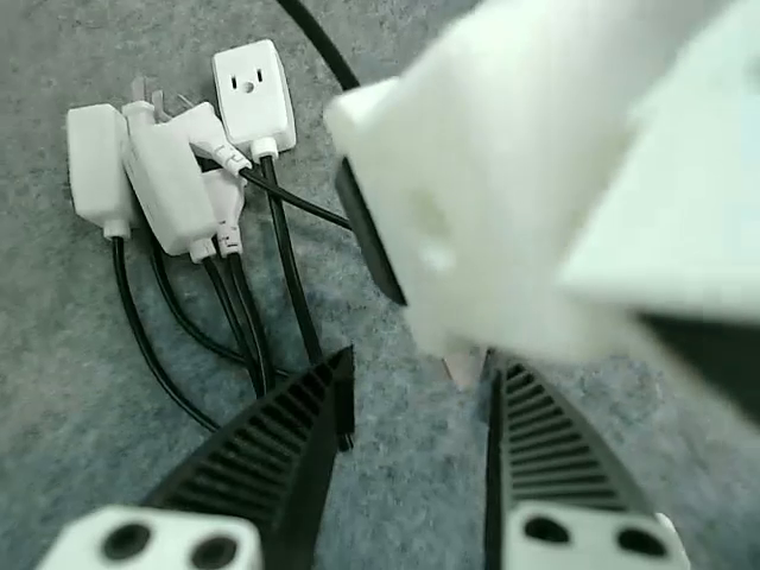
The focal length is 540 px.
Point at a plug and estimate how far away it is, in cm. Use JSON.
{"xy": [249, 74], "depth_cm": 23.7}
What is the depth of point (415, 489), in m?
0.196
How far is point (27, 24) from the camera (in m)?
0.292
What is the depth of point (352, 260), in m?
0.226
